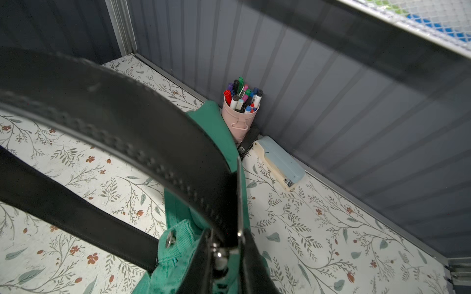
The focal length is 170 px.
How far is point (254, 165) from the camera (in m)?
0.46
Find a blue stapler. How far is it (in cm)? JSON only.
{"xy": [287, 169], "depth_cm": 40.5}
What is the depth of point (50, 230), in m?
0.30
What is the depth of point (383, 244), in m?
0.40
